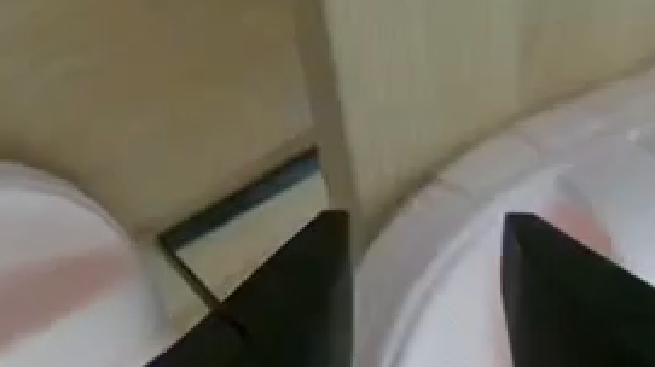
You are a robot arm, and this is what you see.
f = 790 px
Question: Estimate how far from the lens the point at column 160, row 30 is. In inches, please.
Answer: Estimated at 11 inches.

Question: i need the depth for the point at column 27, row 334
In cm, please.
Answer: About 24 centimeters.

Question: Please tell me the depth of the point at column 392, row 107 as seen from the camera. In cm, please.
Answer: Depth: 16 centimeters.

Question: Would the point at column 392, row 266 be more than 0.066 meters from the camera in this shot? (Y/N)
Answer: Y.

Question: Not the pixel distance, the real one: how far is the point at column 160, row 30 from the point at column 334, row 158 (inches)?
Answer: 5 inches or so.

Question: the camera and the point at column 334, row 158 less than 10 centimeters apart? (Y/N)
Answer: N.

